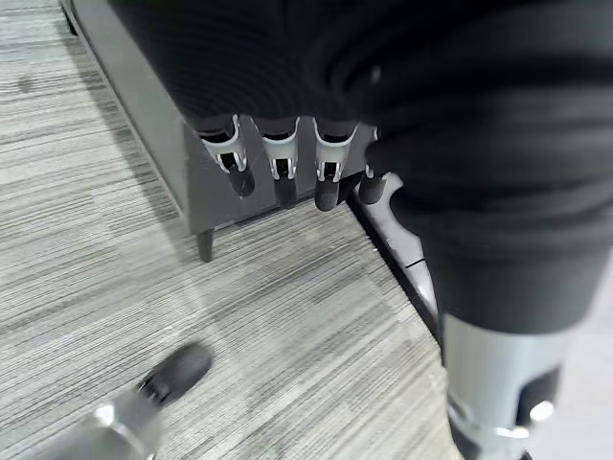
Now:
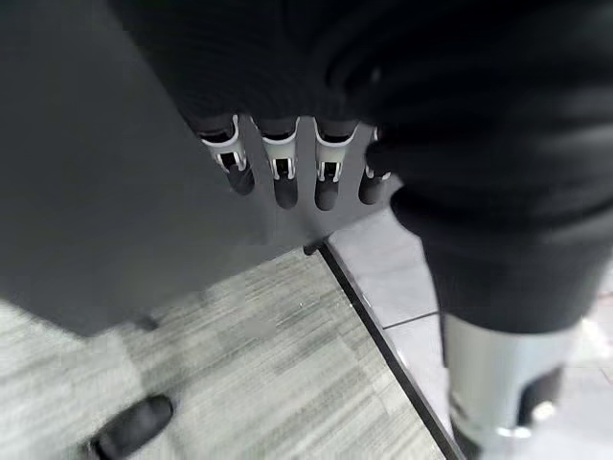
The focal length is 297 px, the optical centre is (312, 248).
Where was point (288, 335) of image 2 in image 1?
[322, 272]
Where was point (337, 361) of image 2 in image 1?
[366, 295]
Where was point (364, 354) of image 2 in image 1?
[388, 290]
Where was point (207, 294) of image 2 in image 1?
[251, 233]
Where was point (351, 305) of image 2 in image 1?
[375, 249]
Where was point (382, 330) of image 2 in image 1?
[405, 268]
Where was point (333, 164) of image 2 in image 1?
on the gripper
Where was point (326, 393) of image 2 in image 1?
[357, 320]
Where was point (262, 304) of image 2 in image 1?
[298, 243]
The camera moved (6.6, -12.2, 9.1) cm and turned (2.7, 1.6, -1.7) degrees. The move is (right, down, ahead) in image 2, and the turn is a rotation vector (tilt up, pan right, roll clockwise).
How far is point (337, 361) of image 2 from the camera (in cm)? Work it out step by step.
Same point in image 1: (366, 295)
Lens distortion: small
Without the rotation = (366, 295) rotated by (-2.7, -1.6, 1.7) degrees = (356, 311)
Shift in y = 311 - 361 = -50 px
Pixels from centre = 311 - 248 = 63 px
Depth = (focal length * move down - pixels from centre * move ahead) / shift = (297 * (-12.2) - 63 * 9.1) / (-50) = (-3623.4 - 573.3) / (-50) = -4196.7 / (-50) = 83.9 cm
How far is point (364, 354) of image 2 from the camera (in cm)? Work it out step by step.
Same point in image 1: (388, 290)
Lens distortion: small
Without the rotation = (388, 290) rotated by (-2.7, -1.6, 1.7) degrees = (378, 306)
Shift in y = 306 - 354 = -48 px
Pixels from centre = 306 - 248 = 58 px
Depth = (focal length * move down - pixels from centre * move ahead) / shift = (297 * (-12.2) - 58 * 9.1) / (-48) = (-3623.4 - 527.8) / (-48) = -4151.2 / (-48) = 86.5 cm
